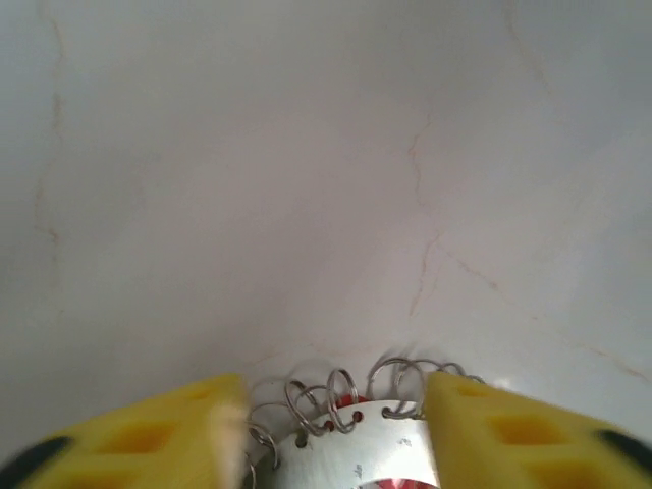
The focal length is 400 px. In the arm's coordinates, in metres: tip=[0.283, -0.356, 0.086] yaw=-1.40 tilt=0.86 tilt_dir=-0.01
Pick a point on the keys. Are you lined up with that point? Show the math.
Keys: pixel (331, 397)
Spot straight below the gripper: (299, 399)
Offset right in the image ≈ 0.012 m
Offset up in the image ≈ 0.001 m
Image right, in the arm's axes = (cos(yaw), sin(yaw)) = (cos(-1.40), sin(-1.40)) = (0.170, -0.985)
Image up, in the arm's axes = (-sin(yaw), cos(yaw)) = (0.985, 0.170)
Move = offset right × image right + offset up × image up = 0.012 × (0.170, -0.985) + 0.001 × (0.985, 0.170) = (0.003, -0.012) m
New position = tip + move = (0.283, -0.356) + (0.003, -0.012) = (0.286, -0.368) m
Length of the move = √(0.003² + (-0.012)²) = 0.012 m
Lined up (within 0.02 m)? 0.012 < 0.02, so yes
